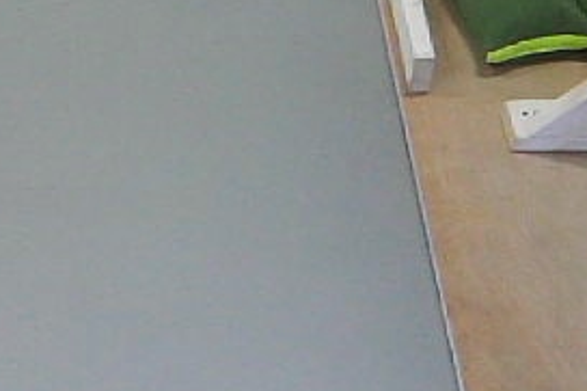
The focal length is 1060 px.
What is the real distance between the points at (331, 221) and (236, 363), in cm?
27.3
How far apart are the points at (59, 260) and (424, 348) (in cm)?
52.9
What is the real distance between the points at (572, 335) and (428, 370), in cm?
20.6
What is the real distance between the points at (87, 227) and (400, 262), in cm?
46.0
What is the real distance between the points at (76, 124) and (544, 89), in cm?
76.3
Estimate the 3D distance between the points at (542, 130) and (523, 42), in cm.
18.8
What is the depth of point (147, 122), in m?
1.718
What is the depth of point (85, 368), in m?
1.437
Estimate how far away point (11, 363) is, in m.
1.438
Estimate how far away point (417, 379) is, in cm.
140.8
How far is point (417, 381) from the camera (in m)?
1.407
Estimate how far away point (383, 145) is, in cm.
166.6
